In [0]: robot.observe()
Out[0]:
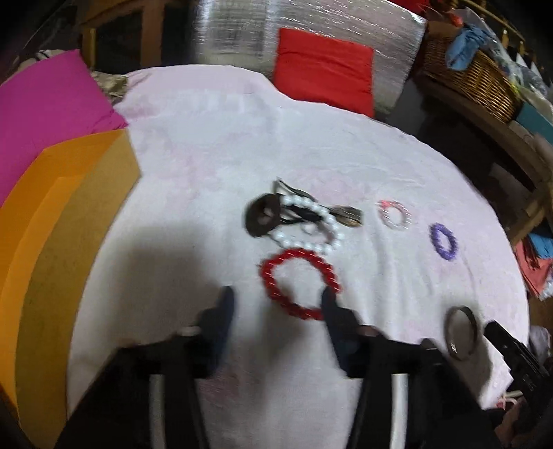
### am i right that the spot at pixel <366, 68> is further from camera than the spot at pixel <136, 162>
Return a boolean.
true

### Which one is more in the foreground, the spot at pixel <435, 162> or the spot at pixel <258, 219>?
spot at pixel <258, 219>

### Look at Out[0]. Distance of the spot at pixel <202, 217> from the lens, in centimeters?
18.8

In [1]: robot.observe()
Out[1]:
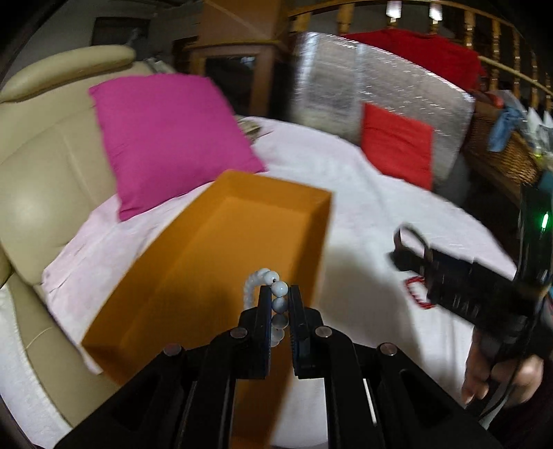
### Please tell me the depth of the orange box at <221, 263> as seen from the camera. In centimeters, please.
28.5

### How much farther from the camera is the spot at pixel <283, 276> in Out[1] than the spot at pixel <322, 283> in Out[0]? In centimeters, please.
11.4

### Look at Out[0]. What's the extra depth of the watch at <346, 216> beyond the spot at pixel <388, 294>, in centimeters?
4.8

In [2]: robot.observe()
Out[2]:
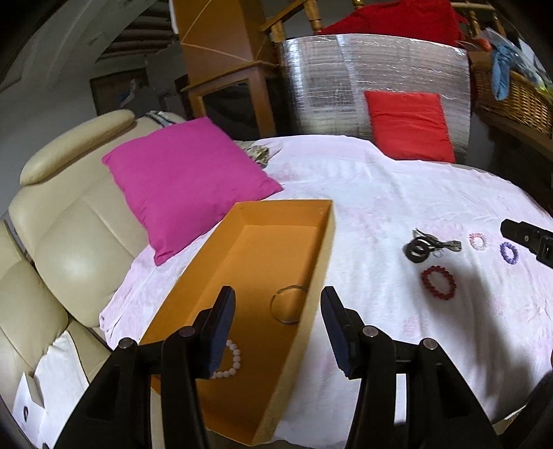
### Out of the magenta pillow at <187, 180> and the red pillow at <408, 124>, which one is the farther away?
red pillow

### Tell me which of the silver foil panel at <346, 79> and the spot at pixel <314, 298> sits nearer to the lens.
spot at pixel <314, 298>

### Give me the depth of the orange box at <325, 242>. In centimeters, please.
29.2

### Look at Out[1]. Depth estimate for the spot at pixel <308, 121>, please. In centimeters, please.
100.9

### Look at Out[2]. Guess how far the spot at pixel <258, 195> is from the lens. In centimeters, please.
55.0

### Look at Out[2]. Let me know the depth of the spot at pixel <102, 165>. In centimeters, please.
46.2

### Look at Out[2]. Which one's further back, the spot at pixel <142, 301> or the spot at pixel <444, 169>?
spot at pixel <444, 169>

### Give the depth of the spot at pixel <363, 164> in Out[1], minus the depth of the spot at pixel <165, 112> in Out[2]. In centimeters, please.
-16.1

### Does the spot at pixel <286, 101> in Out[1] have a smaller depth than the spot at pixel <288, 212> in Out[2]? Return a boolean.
false

